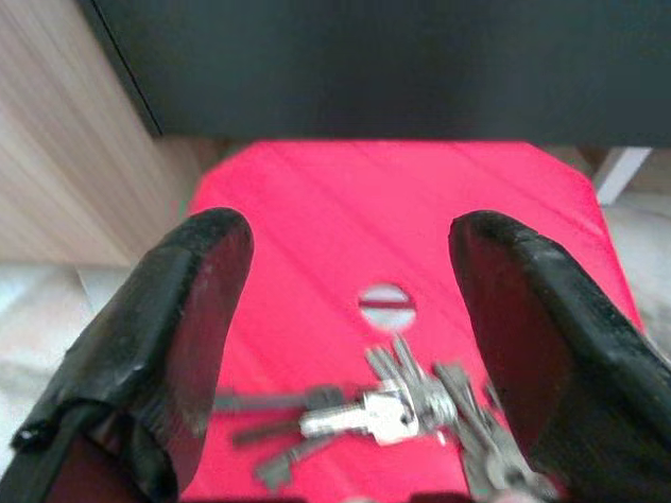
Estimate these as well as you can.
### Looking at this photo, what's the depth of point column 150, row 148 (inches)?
27.2 inches

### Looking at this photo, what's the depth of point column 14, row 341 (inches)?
29.9 inches

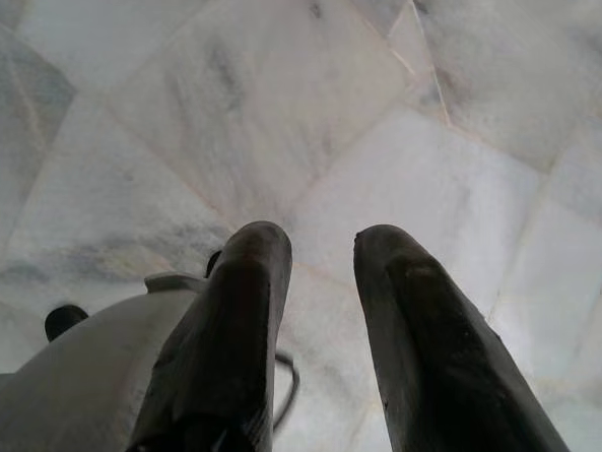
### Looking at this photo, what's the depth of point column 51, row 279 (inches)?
25.6 inches

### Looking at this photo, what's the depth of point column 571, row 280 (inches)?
26.2 inches

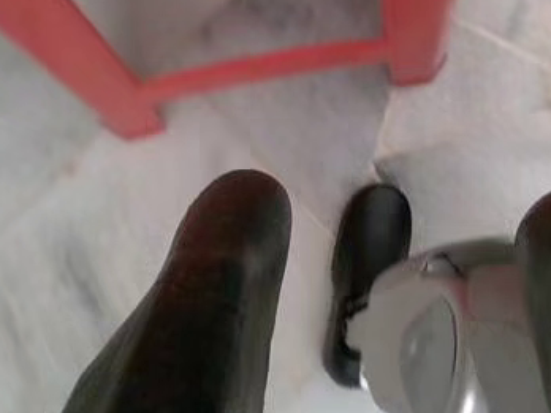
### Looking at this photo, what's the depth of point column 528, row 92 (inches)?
24.6 inches

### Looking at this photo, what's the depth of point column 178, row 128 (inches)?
25.8 inches

